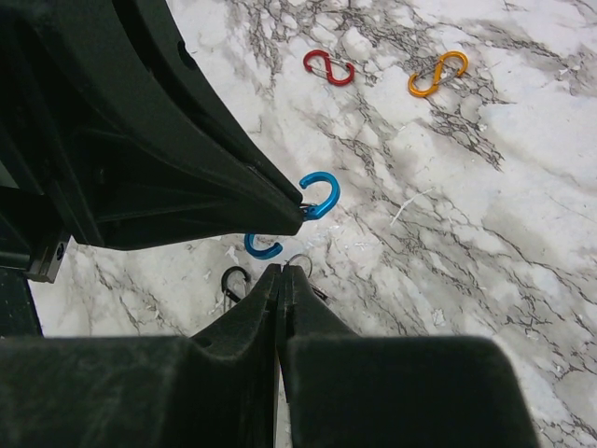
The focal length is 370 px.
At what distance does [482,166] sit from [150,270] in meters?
0.272

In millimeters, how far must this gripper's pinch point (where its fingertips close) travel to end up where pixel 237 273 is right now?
143

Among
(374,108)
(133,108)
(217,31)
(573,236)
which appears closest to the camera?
(133,108)

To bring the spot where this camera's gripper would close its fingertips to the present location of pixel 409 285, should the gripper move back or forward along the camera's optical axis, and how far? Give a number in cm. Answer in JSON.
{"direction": "forward", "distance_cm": 10.5}

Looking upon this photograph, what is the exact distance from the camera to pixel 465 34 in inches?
12.05

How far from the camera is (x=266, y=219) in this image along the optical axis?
0.153 m

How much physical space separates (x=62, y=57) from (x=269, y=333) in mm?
68

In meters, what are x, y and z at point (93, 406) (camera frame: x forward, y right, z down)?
(0.030, -0.017, 0.015)

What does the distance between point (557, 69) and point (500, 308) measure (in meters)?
0.191

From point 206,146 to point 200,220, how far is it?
0.151ft

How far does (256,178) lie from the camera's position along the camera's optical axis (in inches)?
5.29

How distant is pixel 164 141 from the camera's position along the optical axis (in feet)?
0.317

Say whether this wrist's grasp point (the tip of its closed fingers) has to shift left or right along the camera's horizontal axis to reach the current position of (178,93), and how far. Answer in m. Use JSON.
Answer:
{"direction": "left", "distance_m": 0.029}

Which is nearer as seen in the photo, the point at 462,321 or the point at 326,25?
the point at 462,321

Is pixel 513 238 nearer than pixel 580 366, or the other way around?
pixel 580 366

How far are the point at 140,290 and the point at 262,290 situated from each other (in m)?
0.226

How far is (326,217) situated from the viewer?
0.283 meters

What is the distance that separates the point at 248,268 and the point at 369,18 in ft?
0.823

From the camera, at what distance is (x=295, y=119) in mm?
318

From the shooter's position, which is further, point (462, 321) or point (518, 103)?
point (518, 103)

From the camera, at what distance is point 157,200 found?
0.128m

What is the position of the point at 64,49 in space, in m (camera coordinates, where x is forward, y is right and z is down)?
(0.065, -0.042, -0.031)

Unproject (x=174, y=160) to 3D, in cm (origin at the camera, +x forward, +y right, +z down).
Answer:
(10.1, -3.5, -1.8)

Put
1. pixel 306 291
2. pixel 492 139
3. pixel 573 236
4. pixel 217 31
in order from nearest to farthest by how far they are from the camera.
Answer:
pixel 306 291 < pixel 573 236 < pixel 492 139 < pixel 217 31

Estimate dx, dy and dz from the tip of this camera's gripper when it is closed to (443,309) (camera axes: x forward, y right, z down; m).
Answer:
(0.095, 0.102, 0.038)

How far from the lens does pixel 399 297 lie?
0.830ft

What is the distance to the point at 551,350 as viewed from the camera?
0.223 metres
